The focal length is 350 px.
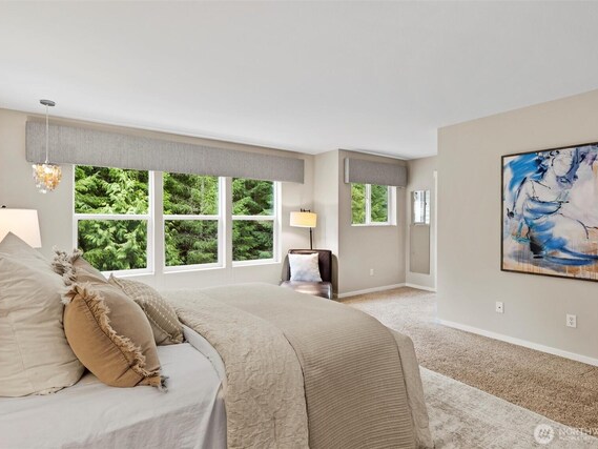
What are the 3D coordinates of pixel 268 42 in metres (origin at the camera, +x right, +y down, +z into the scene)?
(-0.20, -1.17, 2.25)

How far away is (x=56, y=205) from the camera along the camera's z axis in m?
3.83

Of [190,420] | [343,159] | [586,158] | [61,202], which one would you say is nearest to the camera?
[190,420]

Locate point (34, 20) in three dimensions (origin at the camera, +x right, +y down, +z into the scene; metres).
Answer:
(-1.53, -1.18, 1.99)

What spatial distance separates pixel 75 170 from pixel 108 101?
46.8 inches

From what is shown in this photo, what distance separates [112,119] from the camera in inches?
153

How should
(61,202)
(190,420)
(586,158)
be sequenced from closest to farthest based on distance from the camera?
(190,420) < (586,158) < (61,202)

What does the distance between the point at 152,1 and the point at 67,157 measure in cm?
267

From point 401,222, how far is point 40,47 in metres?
5.88

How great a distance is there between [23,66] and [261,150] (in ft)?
10.3

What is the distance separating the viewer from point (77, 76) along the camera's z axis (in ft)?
8.98

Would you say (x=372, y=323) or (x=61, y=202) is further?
(x=61, y=202)

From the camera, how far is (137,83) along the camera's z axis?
113 inches

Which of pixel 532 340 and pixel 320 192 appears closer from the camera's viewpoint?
pixel 532 340

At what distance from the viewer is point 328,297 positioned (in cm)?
461

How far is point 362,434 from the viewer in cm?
169

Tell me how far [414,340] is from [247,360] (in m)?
2.76

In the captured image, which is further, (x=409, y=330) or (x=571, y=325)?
(x=409, y=330)

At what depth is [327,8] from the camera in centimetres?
190

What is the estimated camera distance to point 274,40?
2223 mm

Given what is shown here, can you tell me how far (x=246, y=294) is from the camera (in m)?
2.62

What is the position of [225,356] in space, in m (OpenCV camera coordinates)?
(-0.32, 0.57, 1.49)

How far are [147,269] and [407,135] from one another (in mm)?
3813
